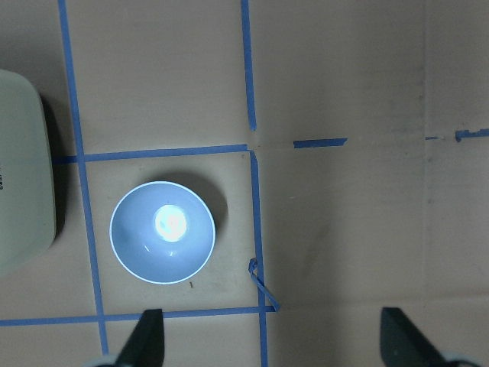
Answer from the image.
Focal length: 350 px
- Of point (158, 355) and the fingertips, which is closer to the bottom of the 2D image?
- point (158, 355)
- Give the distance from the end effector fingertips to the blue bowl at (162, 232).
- approx 37.1 cm
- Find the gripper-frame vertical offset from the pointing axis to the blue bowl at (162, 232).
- down 4.8 cm
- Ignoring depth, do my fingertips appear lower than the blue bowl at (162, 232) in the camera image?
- yes
